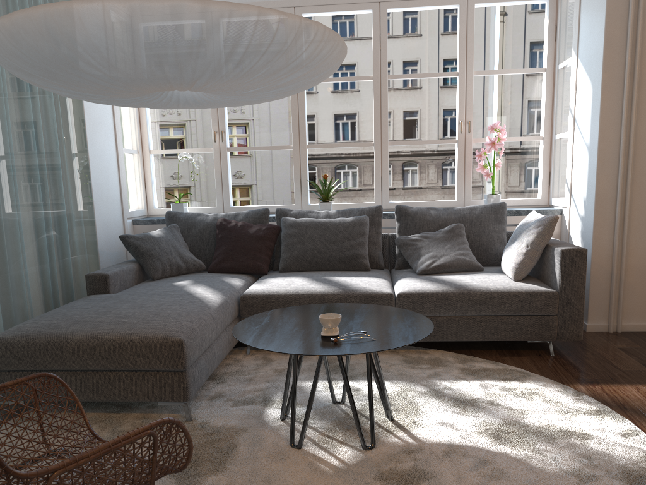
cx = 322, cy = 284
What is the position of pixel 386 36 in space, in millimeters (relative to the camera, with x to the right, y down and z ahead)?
(513, -2006, 4513)

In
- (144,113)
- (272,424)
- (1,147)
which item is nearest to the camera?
(272,424)

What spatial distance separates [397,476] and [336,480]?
223 mm

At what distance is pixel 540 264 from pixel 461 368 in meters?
0.97

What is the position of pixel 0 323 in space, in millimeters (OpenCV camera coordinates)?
(-1726, 206, 2990)

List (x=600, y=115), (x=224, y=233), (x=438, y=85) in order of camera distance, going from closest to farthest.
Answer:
(x=600, y=115) → (x=224, y=233) → (x=438, y=85)

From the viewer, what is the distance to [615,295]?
12.4 feet

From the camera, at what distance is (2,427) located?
256 centimetres

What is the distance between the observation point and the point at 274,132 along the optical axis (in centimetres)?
5952

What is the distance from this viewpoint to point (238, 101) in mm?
2557

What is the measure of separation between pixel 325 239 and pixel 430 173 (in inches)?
2146

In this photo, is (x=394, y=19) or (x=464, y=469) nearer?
(x=464, y=469)

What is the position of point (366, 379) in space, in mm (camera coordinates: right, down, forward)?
(234, 516, 3019)

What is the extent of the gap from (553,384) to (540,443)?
0.70 metres

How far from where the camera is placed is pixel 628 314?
3.82 m

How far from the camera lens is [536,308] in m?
3.29

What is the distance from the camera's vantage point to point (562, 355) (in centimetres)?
337

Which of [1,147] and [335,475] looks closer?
[335,475]

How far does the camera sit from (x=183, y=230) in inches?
168

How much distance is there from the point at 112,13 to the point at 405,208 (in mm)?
2778

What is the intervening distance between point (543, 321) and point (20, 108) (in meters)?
3.27

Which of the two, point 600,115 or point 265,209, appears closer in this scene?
point 600,115

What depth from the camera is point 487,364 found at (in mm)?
3221
